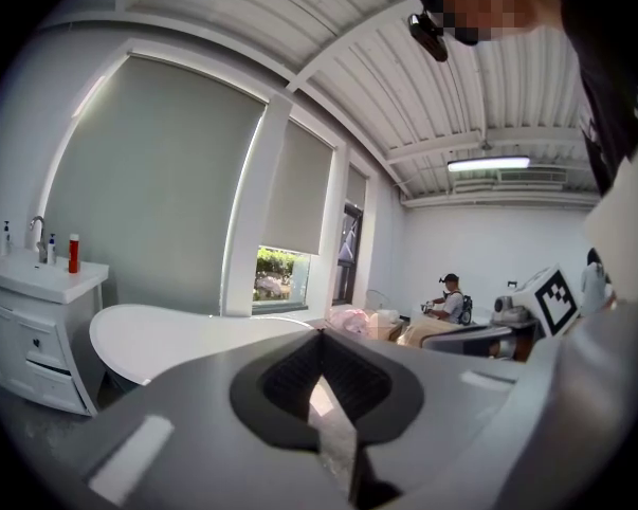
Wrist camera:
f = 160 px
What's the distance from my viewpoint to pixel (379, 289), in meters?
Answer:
Approximately 2.471 meters
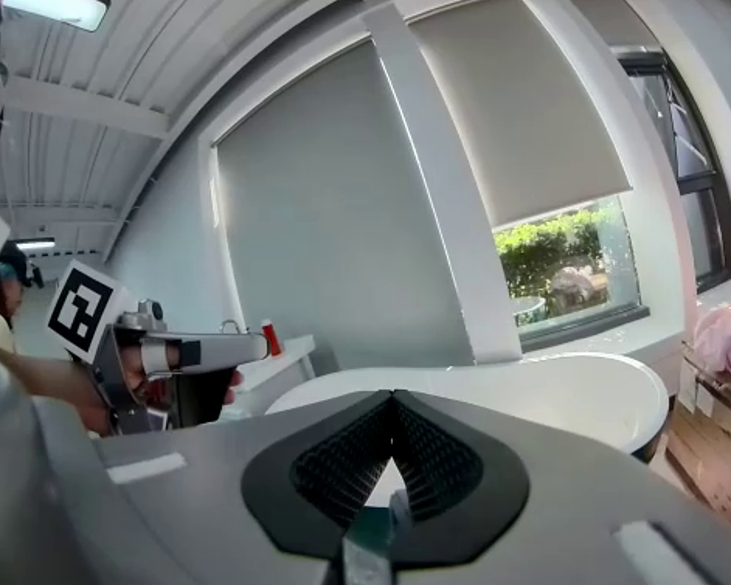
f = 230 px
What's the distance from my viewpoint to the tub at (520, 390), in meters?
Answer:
Approximately 0.778 meters
